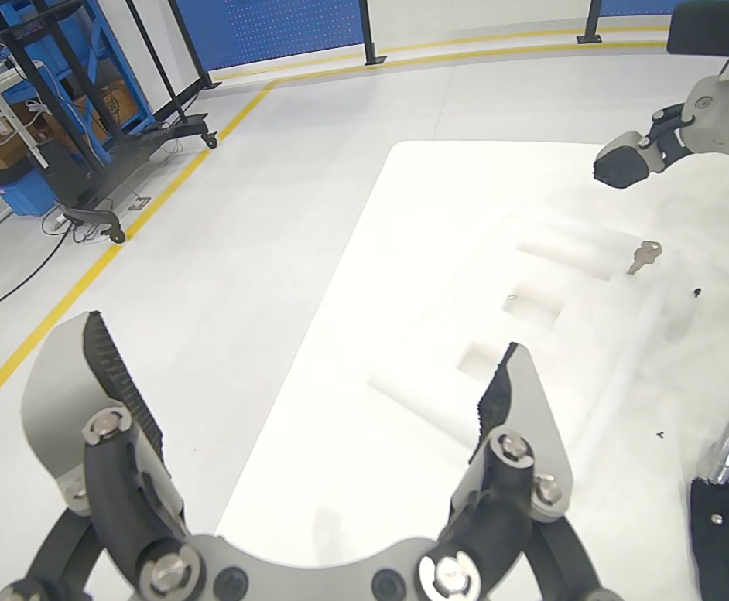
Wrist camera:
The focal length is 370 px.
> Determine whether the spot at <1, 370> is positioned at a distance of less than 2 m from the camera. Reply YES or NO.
YES
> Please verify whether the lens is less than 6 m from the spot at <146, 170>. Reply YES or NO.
YES
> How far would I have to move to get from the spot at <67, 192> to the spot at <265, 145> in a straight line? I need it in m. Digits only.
1.14
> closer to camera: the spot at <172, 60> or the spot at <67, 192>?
spot at <67, 192>
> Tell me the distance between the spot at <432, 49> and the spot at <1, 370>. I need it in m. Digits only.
3.35
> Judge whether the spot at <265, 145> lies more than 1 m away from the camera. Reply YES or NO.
YES
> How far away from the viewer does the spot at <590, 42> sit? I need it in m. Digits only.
2.52
